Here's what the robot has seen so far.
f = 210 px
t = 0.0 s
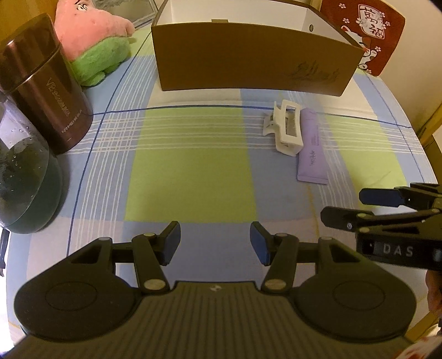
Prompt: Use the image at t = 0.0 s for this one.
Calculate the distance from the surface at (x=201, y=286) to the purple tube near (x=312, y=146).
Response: Approx. 23.9 centimetres.

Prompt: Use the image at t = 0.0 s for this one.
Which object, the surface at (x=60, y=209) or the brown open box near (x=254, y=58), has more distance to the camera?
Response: The brown open box near (x=254, y=58).

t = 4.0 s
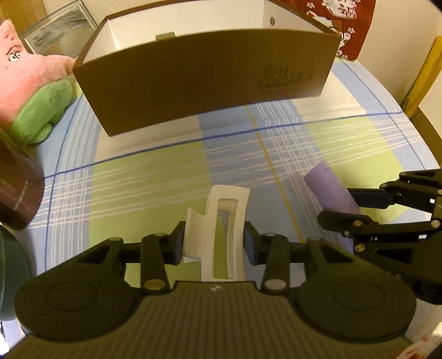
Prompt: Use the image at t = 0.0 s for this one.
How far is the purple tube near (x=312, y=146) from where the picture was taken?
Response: Approx. 24.6 centimetres.

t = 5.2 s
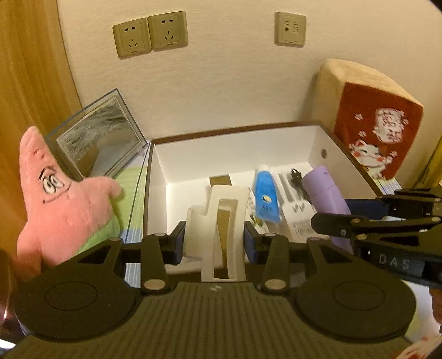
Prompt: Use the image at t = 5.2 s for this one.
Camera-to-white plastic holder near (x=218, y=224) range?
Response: Approx. 14.7 centimetres.

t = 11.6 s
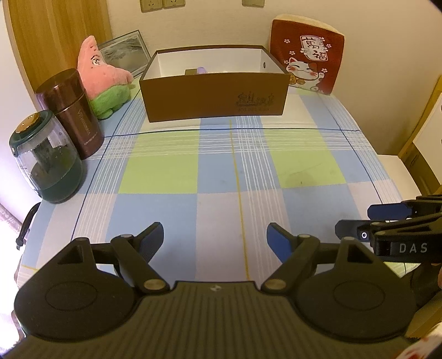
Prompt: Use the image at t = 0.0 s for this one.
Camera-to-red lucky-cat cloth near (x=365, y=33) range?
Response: Approx. 31.1 centimetres.

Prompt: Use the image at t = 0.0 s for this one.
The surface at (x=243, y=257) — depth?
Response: Approx. 19.6 centimetres.

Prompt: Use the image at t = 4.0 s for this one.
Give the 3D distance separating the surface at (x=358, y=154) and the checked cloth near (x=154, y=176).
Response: Approx. 27.3 centimetres.

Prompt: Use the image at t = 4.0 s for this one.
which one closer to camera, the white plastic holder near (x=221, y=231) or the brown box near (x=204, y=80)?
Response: The white plastic holder.

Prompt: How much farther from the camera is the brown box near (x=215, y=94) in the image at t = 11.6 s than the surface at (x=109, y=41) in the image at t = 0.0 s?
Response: 17.0 centimetres.

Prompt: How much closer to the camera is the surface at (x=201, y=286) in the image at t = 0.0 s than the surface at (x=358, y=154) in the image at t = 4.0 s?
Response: 17.8 centimetres.

